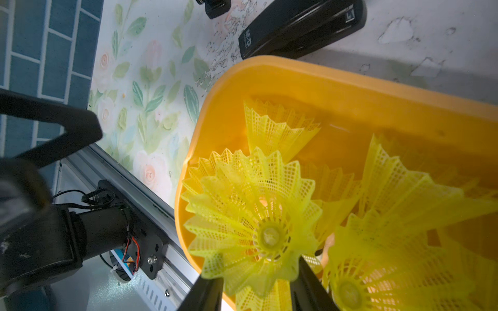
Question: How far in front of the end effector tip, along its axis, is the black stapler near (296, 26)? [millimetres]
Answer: 98 millimetres

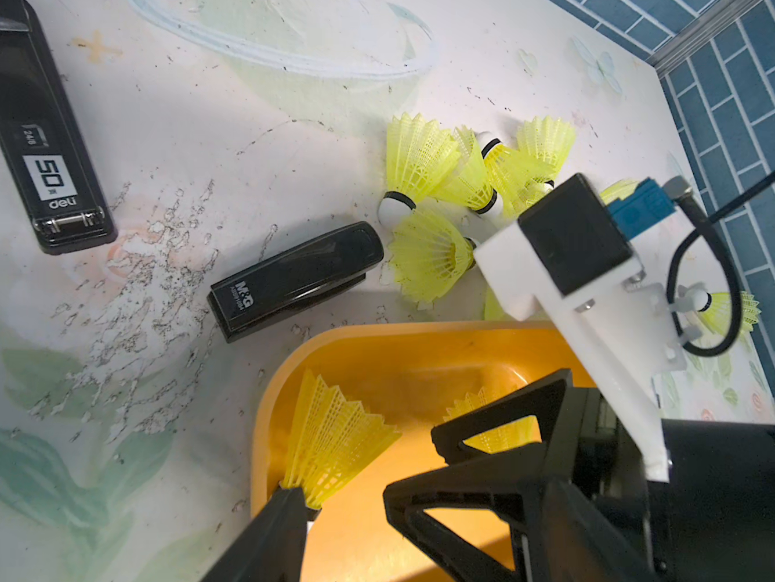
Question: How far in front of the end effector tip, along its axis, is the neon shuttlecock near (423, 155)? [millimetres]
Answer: 240 millimetres

